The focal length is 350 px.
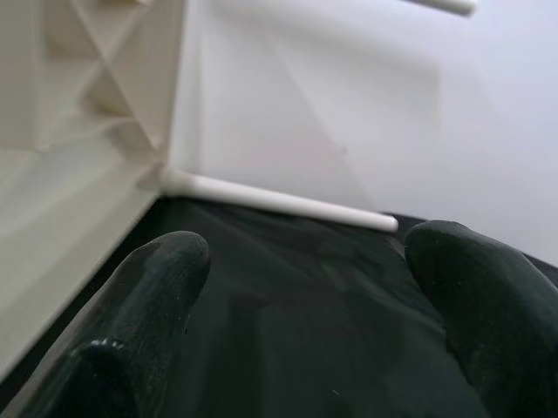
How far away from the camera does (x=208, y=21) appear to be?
0.510 metres

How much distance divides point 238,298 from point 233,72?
0.358m

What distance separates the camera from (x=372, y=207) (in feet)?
2.067

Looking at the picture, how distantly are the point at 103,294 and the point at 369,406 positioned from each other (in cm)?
23.2

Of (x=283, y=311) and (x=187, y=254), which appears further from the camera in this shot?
(x=283, y=311)

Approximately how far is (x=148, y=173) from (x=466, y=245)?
0.480 meters

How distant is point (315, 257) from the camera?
437 mm

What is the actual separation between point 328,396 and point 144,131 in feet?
1.005

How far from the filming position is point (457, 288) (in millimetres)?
78

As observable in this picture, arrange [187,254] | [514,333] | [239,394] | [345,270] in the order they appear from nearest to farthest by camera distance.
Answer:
[514,333], [187,254], [239,394], [345,270]

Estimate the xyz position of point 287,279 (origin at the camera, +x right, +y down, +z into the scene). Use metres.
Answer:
(0.007, 0.081, 0.377)

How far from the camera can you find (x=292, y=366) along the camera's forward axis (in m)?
0.262

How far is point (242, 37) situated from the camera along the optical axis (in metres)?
0.523

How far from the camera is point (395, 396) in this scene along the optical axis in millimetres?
249

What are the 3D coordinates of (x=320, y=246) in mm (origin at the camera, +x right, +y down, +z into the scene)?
(52, 57, 466)

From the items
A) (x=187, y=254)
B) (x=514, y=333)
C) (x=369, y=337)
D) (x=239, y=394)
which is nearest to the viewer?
(x=514, y=333)

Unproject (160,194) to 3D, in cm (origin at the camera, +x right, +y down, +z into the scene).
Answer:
(-17.9, -1.3, 52.6)

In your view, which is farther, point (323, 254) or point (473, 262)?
point (323, 254)

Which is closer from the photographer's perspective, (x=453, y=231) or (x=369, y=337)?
(x=453, y=231)

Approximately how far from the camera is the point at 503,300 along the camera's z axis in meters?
0.065

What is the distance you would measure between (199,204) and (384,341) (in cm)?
33.6

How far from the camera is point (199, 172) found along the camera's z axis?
585 millimetres

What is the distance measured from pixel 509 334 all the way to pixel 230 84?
1.767 feet
